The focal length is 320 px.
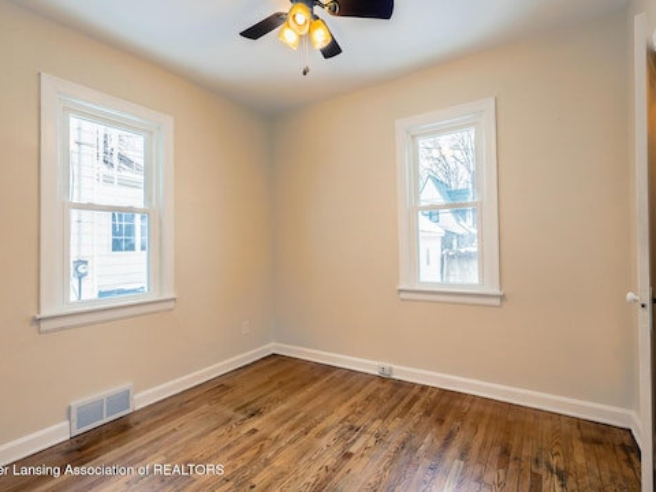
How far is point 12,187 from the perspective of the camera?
213cm

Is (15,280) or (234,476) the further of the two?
(15,280)

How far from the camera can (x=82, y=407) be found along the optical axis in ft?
7.68

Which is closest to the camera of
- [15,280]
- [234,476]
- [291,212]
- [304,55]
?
[234,476]

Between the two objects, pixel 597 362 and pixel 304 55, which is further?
pixel 304 55

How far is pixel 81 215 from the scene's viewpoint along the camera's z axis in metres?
2.50

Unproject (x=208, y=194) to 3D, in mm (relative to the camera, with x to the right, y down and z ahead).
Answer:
(-1097, -486, 3197)

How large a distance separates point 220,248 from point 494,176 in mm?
2555

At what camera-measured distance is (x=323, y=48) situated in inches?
80.2

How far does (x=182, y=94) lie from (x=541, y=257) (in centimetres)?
325

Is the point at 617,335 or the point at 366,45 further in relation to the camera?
the point at 366,45

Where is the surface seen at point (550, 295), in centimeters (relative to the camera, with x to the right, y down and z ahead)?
(160, 36, 215)

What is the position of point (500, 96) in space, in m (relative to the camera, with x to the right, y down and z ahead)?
(1.33, -1.15, 2.33)

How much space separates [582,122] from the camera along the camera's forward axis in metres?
2.01

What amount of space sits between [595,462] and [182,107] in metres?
3.88

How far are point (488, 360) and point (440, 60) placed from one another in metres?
2.43

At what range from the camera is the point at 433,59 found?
2524 mm

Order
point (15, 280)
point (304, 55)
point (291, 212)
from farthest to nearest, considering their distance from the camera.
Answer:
point (291, 212) → point (304, 55) → point (15, 280)

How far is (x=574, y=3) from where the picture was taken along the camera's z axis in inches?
72.7

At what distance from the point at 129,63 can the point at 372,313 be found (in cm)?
284

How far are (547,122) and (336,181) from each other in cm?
186

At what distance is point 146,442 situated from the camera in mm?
2184

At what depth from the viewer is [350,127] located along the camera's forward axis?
315cm
